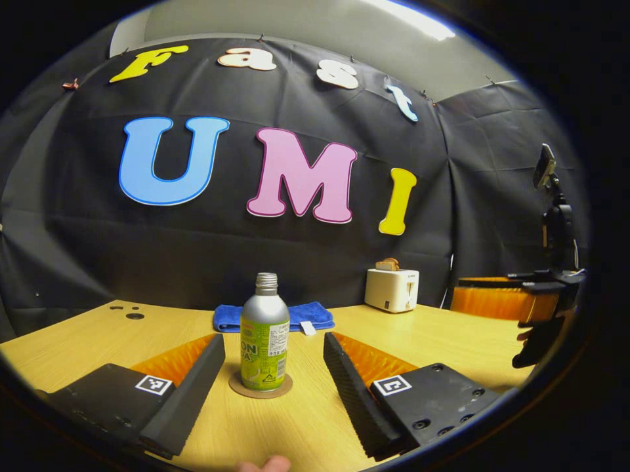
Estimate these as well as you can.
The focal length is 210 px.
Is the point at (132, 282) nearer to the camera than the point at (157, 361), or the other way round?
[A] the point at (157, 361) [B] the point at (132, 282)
[A]

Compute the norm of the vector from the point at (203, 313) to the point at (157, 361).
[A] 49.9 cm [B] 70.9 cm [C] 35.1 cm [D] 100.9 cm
[A]

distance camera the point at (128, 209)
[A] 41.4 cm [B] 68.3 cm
[A]

